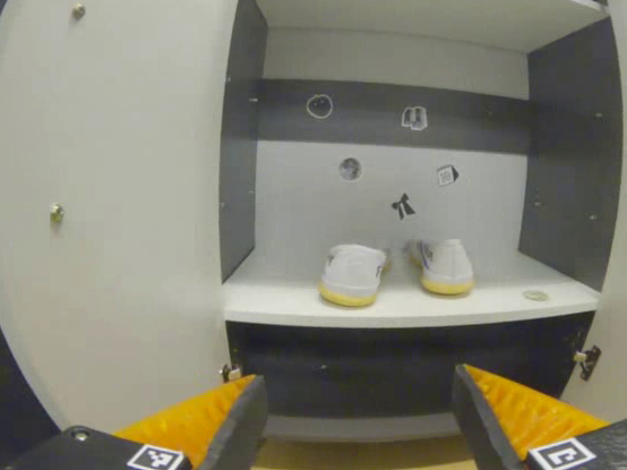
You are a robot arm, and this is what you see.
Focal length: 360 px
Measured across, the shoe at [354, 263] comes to 6.6 centimeters.
